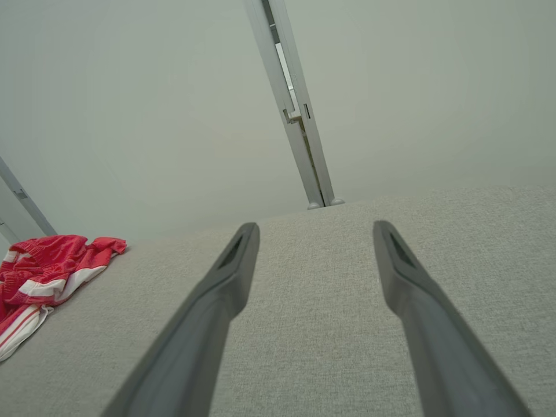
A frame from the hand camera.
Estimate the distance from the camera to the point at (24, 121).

92 cm

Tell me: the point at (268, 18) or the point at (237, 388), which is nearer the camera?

The point at (237, 388)

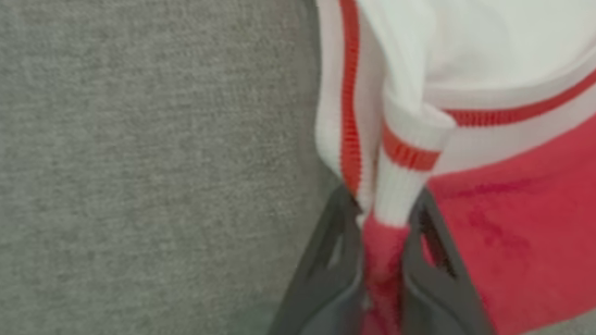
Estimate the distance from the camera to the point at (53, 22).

12 cm

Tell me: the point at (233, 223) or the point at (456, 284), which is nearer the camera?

The point at (456, 284)

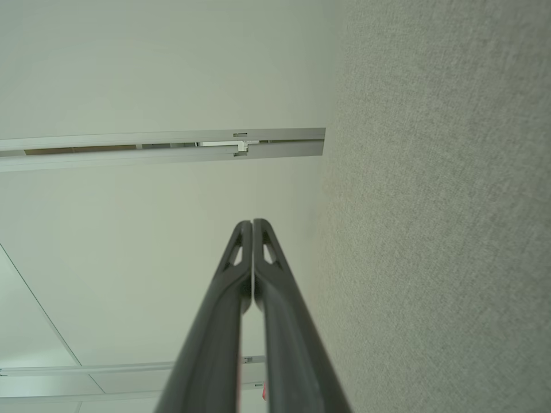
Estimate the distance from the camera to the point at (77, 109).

63 cm

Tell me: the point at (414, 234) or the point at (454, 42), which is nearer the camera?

The point at (454, 42)

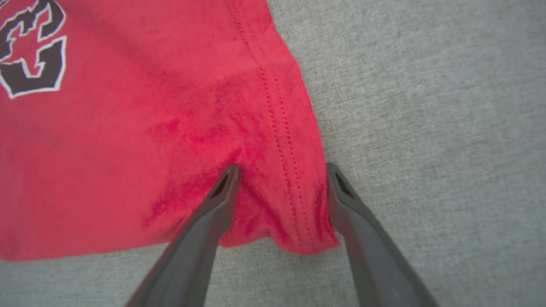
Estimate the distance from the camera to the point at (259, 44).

10 cm

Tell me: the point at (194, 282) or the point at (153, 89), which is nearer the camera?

The point at (194, 282)

